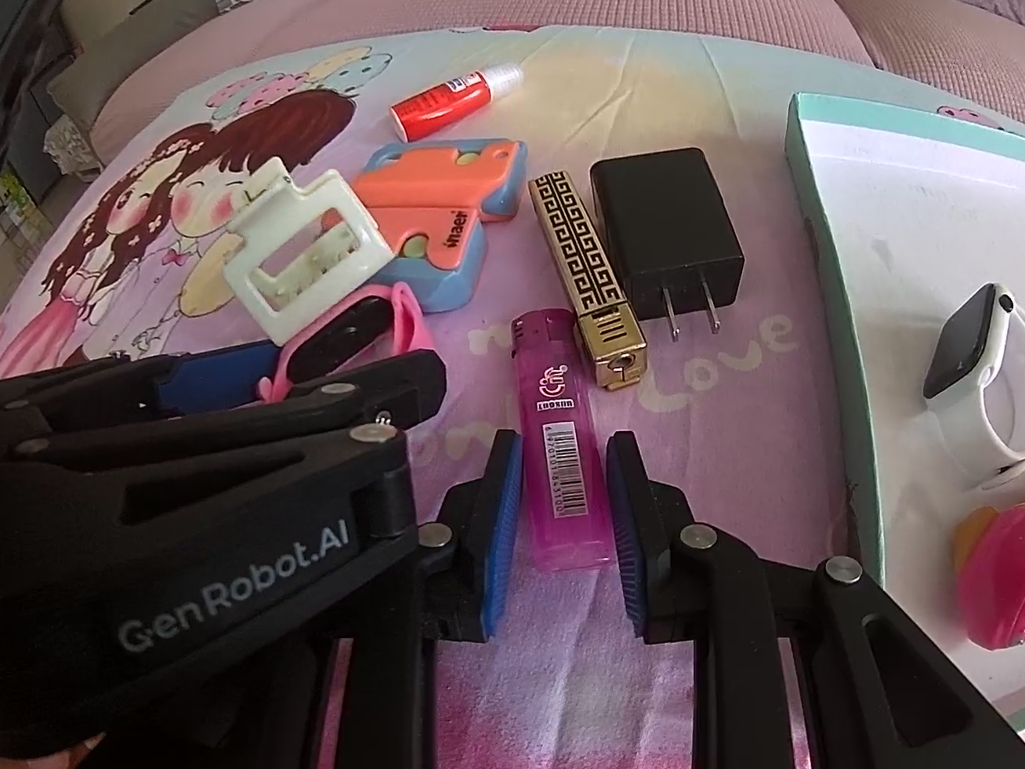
In image coordinates where y increases downward, which object has the bigger y value: the magenta lighter near column 565, row 488 or the gold-and-black patterned rectangular lighter near column 613, row 339?
[1] the gold-and-black patterned rectangular lighter
[2] the magenta lighter
2
Relative to the tray near column 922, row 208, is steering to the left a move away from or toward it?
[1] away from
[2] toward
1
Suppose a sheet of paper hides the photo's left half. Would most of the tray near column 922, row 208 be hidden?
[1] yes
[2] no
2
